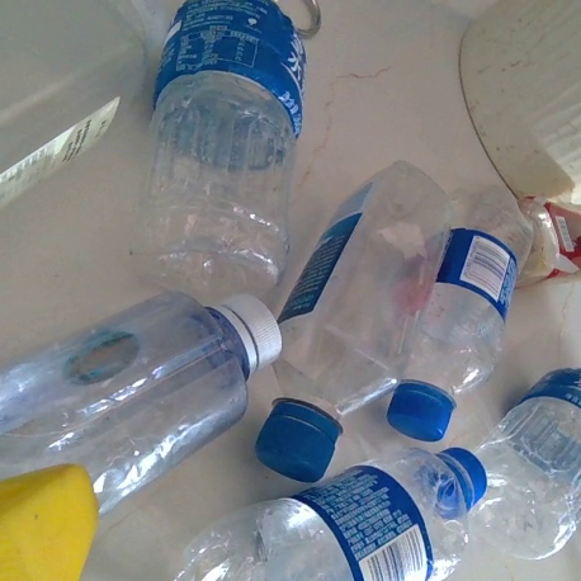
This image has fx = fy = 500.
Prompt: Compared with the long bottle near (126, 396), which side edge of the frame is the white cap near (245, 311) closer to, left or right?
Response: right

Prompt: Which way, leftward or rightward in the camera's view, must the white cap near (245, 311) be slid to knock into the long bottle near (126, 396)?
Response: leftward

